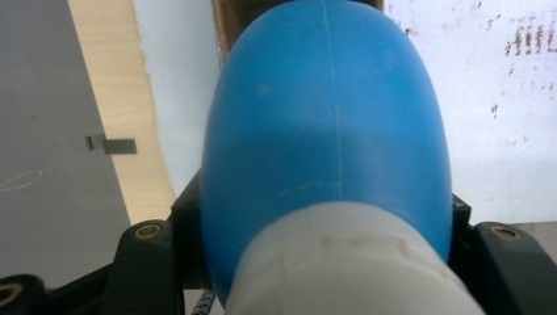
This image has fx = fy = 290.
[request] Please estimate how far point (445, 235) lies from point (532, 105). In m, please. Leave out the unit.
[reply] 0.377
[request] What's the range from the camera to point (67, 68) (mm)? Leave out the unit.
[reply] 960
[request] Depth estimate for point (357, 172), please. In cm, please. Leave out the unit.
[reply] 7.0
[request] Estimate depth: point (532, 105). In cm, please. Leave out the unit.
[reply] 34.1
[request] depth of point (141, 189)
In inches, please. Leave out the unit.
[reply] 16.0
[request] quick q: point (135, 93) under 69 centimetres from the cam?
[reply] Yep.
